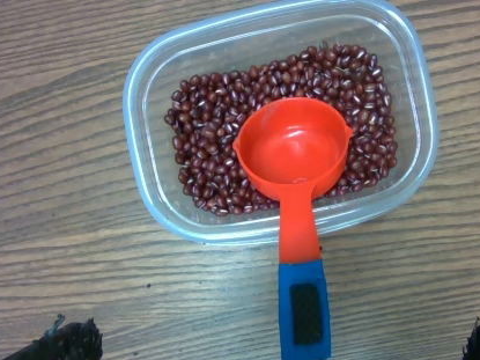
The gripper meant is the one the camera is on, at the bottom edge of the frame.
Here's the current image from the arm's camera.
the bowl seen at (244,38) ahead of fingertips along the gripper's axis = 15 cm
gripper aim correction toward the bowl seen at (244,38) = 2 cm left; 7 cm up
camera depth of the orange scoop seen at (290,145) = 24 cm
